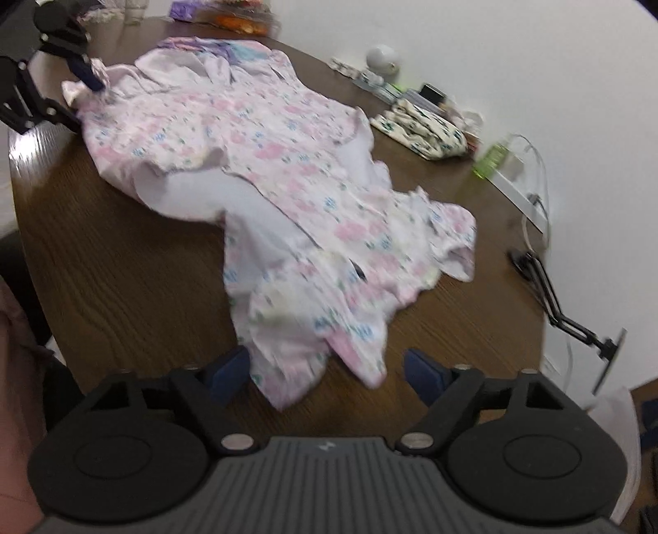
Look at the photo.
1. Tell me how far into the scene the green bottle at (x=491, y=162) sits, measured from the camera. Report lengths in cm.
about 54.0 cm
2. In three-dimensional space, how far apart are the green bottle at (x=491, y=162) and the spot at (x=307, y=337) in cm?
about 58.2 cm
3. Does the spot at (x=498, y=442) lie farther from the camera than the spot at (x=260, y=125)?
nope
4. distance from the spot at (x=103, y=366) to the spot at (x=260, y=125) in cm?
about 29.4 cm
